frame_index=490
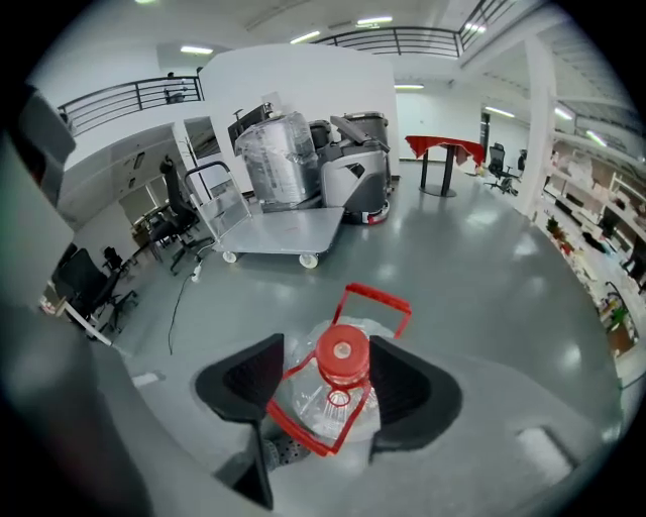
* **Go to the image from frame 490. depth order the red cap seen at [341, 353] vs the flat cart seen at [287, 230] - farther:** The flat cart
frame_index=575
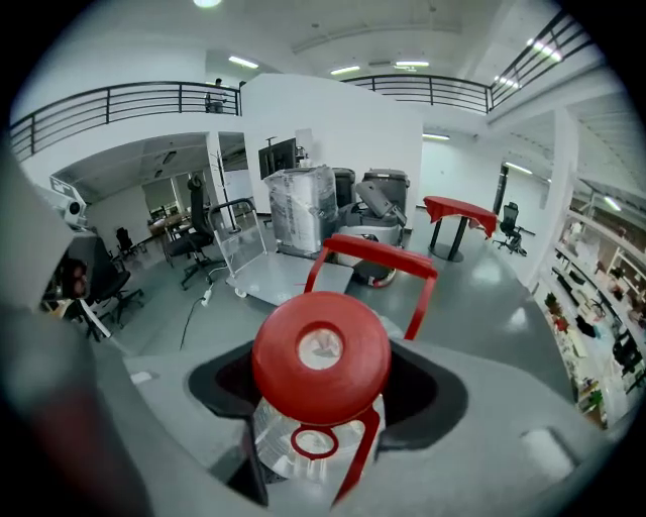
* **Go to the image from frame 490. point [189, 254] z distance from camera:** 1.69 m
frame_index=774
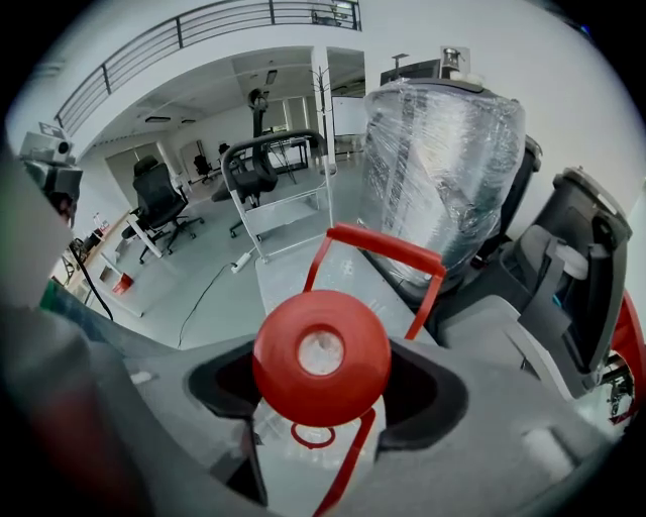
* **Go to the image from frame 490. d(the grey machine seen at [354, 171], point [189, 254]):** 2.23 m
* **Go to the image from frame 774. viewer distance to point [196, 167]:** 4.57 m
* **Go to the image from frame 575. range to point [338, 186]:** 1.95 m
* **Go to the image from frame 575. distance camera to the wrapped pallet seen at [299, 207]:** 1.44 m
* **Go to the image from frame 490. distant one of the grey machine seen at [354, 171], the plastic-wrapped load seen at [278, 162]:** The plastic-wrapped load
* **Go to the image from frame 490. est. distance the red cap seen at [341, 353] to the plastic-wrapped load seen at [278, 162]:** 1.56 m
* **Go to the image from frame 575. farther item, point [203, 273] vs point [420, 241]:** Point [420, 241]
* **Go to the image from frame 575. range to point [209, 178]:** 6.42 m
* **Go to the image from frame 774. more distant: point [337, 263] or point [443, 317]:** Point [337, 263]
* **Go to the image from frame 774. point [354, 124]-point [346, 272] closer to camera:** Point [346, 272]
